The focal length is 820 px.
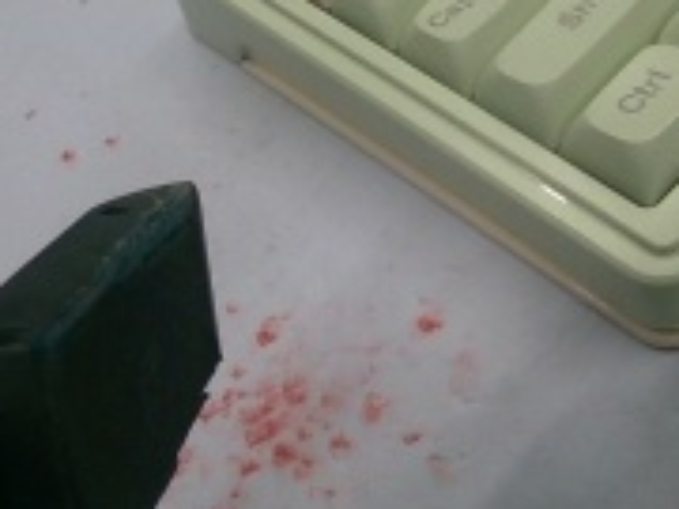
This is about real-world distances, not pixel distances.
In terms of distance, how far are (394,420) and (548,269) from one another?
1.44 inches

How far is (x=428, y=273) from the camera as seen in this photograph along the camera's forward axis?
15.0 centimetres

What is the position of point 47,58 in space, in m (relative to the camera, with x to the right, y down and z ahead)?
(-0.077, -0.052, 0.236)

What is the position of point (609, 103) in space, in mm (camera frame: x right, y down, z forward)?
(40, -22, 117)

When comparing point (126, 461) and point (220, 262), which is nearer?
point (126, 461)

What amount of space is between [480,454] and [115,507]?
65mm

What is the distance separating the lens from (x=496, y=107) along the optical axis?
13.1 centimetres

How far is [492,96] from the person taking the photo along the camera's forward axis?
0.428 ft

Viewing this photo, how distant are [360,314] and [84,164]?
0.09 metres

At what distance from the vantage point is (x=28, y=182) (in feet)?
0.69

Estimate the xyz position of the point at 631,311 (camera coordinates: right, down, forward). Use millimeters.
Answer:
(45, 9, 120)

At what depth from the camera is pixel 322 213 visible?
0.551 feet

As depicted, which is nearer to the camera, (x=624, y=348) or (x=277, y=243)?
(x=624, y=348)

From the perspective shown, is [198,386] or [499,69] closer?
[198,386]

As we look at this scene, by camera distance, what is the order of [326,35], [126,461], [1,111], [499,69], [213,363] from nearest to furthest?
1. [126,461]
2. [213,363]
3. [499,69]
4. [326,35]
5. [1,111]

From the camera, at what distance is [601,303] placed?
12.7 centimetres

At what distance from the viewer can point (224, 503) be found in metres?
0.14

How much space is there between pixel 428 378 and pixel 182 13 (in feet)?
0.38

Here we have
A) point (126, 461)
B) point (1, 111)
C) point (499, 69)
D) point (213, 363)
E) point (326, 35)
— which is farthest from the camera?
point (1, 111)

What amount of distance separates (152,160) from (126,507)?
0.407ft

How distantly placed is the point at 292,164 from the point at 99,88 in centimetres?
6.8

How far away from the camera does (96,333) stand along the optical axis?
0.08m

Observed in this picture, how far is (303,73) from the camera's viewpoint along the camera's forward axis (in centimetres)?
16.7
